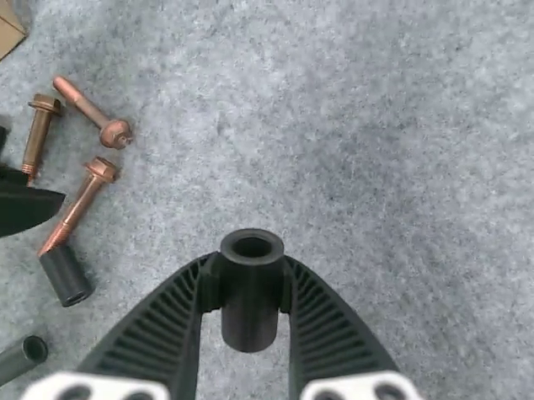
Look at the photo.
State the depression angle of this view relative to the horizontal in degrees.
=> 75°
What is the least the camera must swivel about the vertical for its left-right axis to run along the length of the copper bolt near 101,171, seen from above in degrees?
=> 58°
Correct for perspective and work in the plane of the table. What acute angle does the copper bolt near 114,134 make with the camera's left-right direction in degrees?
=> 36°
